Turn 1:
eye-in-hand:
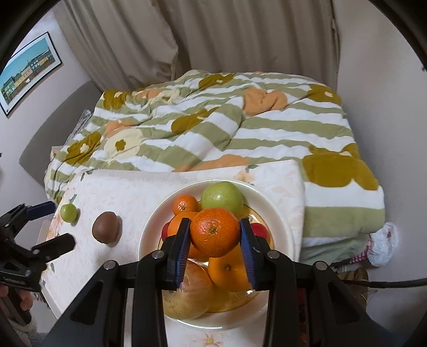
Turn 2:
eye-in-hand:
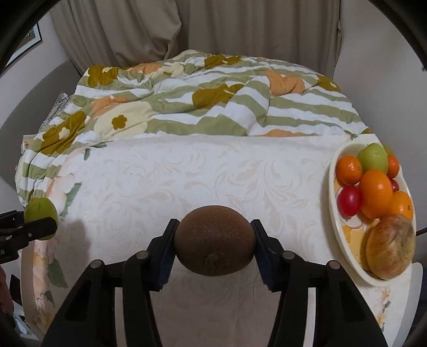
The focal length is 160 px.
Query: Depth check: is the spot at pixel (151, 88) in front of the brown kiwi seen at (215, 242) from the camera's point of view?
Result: no
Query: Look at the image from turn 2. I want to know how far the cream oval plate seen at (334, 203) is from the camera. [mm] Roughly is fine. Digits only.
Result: 128
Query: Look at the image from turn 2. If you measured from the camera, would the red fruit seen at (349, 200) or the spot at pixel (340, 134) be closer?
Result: red fruit seen at (349, 200)
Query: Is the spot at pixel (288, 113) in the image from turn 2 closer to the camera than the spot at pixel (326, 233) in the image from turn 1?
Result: no
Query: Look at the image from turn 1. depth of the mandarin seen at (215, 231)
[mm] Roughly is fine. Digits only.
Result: 101
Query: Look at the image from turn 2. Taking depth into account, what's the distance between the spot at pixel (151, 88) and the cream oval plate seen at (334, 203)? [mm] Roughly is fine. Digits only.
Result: 837
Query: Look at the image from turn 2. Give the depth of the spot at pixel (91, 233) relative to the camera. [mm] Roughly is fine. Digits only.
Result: 165
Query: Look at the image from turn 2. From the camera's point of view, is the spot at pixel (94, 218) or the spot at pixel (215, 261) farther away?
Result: spot at pixel (94, 218)
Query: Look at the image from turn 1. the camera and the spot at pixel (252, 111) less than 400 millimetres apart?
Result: no
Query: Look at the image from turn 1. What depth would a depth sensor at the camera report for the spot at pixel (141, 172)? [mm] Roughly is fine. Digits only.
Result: 358
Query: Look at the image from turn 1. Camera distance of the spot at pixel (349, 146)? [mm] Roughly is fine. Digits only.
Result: 385
